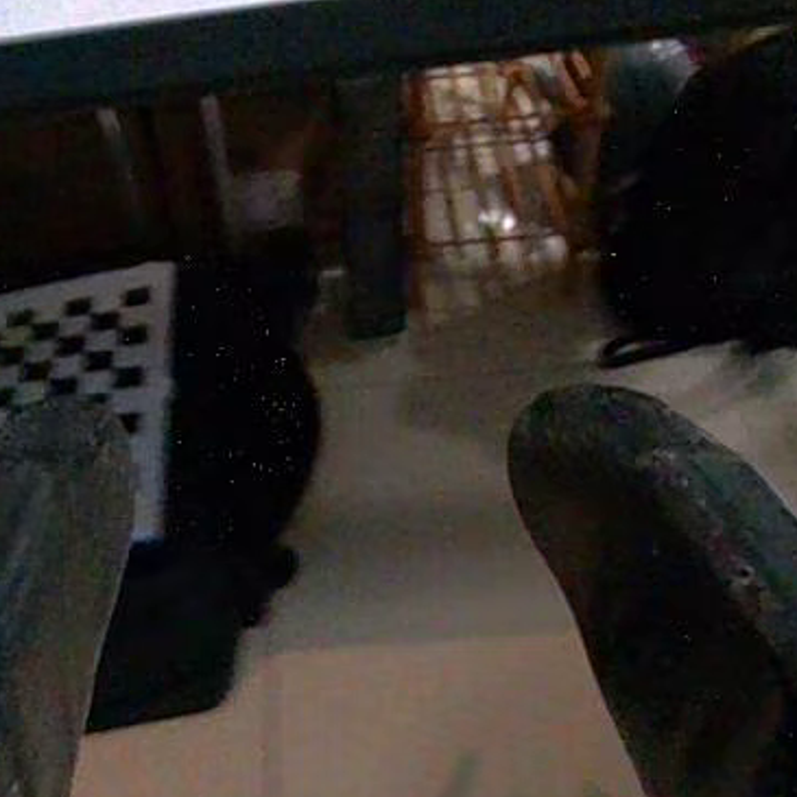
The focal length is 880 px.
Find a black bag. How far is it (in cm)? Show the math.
Location: (745, 234)
Edges: (757, 42), (757, 350)
Size in the image = 350 - 42 = 308 px
Actual size ~ 34.2 cm
Distance = focal length * actual size / size in the image = 880 * 34.2 / 308 = 97.7 cm
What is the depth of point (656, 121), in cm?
106.8
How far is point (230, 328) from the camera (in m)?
0.914
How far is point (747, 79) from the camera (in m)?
0.908
